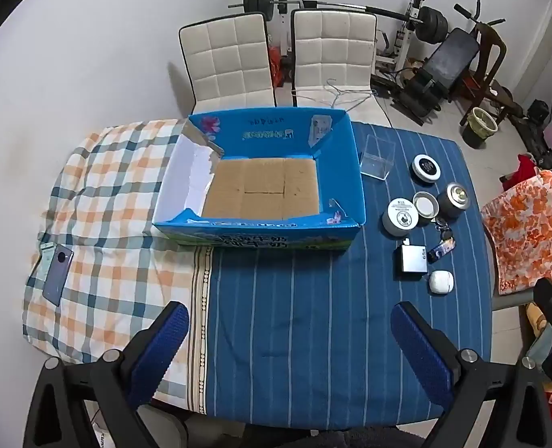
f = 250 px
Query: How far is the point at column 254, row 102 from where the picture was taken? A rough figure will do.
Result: Around 103 centimeters
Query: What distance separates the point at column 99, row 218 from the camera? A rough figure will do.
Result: Around 49 centimeters
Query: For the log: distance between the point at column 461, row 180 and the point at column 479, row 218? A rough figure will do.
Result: Around 10 centimeters
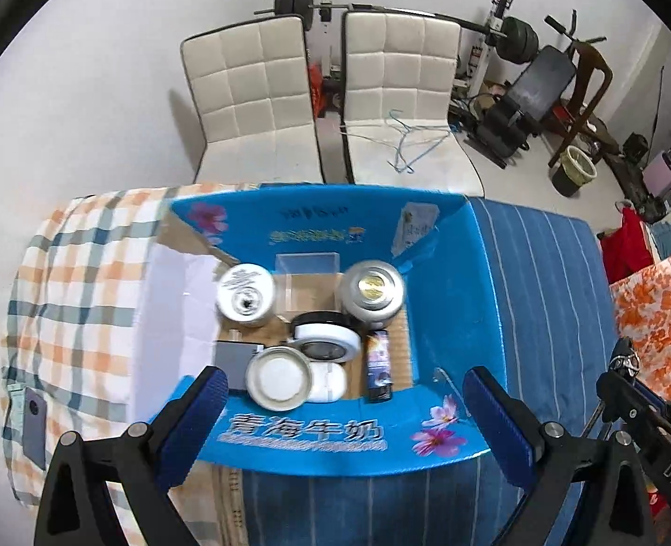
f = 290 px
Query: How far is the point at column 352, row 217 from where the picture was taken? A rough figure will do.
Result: Around 29 centimeters
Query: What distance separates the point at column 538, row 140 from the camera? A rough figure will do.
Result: Around 153 centimeters
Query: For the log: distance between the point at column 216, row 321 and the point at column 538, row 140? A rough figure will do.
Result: Around 225 centimeters
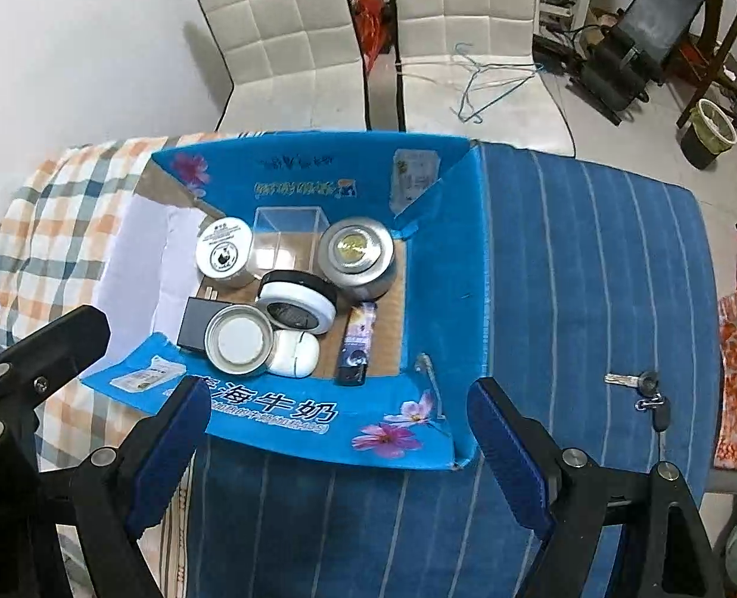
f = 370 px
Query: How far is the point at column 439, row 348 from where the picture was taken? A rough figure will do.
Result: Around 27 centimeters
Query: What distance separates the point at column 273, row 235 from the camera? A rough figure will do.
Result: Around 37 centimeters
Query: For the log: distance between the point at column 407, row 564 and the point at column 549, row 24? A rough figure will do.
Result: Around 220 centimeters
